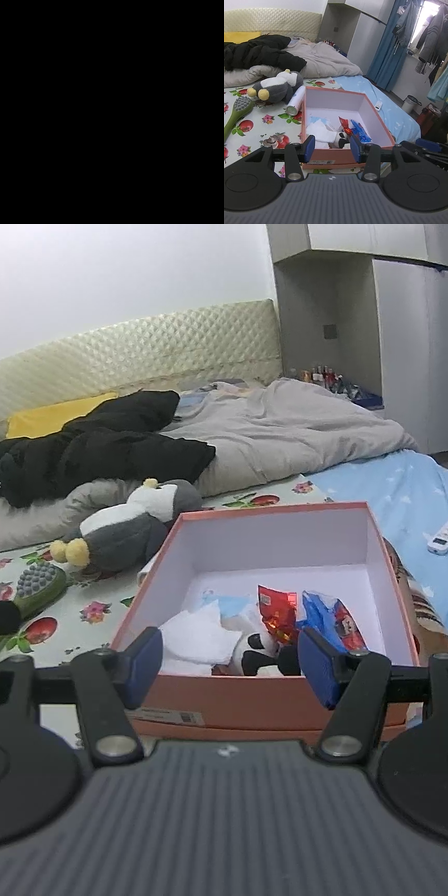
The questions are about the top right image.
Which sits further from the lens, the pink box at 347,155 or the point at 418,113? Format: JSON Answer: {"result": "point at 418,113"}
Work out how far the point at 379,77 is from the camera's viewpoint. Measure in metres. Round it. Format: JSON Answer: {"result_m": 2.43}
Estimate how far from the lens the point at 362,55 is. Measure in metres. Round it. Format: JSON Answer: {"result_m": 2.24}
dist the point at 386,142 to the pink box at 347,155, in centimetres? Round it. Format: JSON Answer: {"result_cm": 18}
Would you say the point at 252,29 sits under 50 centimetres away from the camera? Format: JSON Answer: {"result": false}
